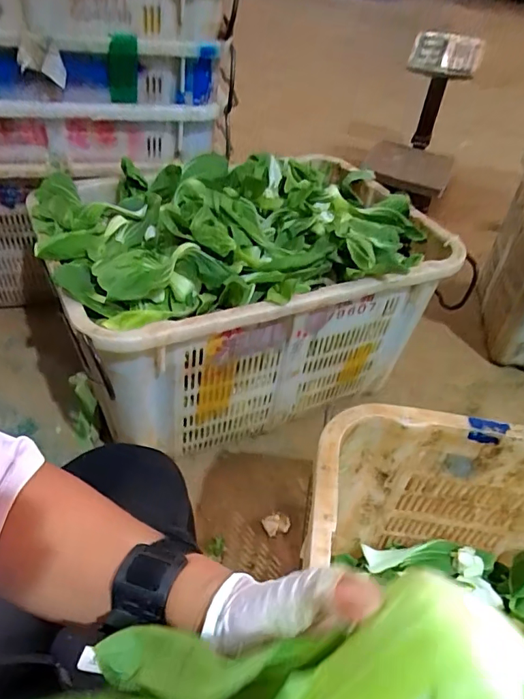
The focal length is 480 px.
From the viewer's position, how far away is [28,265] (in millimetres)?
1073

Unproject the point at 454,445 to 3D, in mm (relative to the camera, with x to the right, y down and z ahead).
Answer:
(230, 118, 587)

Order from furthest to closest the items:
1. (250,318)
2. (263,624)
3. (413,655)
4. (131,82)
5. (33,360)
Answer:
(33,360), (131,82), (250,318), (263,624), (413,655)

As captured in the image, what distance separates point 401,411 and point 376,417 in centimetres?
3.1

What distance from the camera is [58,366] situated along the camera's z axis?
1.098 meters

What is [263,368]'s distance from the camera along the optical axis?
811 millimetres

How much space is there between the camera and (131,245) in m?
0.767

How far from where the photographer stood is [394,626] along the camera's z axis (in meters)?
0.170

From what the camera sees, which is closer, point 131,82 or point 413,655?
point 413,655

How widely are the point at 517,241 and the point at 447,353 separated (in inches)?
11.67

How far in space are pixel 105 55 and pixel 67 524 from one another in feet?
2.849

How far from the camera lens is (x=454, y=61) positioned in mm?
1998

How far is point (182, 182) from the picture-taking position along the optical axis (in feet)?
2.987

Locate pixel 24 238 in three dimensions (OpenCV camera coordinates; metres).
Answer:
(-0.508, -0.231, 1.038)

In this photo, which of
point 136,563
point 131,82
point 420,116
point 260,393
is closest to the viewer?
point 136,563

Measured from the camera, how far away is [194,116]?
985mm

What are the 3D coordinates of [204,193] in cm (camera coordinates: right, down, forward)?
(-10.4, -26.9, 89.7)

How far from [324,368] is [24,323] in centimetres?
73.4

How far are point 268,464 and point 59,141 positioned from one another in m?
0.730

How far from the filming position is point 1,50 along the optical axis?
835 millimetres

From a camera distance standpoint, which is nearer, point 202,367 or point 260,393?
point 202,367

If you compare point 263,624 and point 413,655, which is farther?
point 263,624

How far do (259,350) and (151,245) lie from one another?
0.230 m
